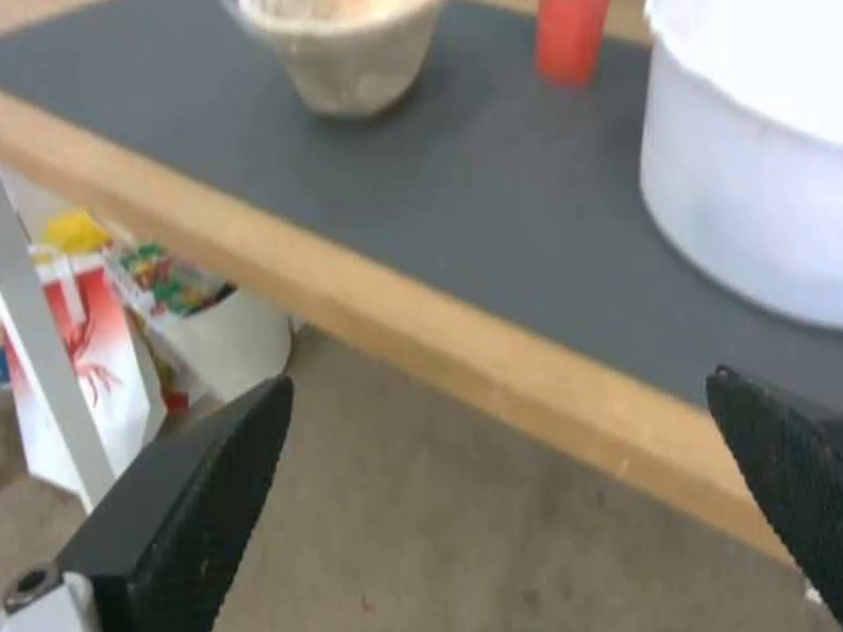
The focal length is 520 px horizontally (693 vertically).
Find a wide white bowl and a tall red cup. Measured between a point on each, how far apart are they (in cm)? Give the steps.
Wide white bowl: at (804, 173), depth ≈ 24.3 cm
Tall red cup: at (567, 51), depth ≈ 45.8 cm
Difference in the image plane ≈ 14.9 cm
Depth difference = 45.8 − 24.3 = 21.5 cm
Straight-line distance = √(difference in the image plane² + depth difference²) = √(14.9² + 21.5²) = 26.2 cm
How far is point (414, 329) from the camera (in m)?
0.28
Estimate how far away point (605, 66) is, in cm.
51.1
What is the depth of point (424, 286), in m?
0.30
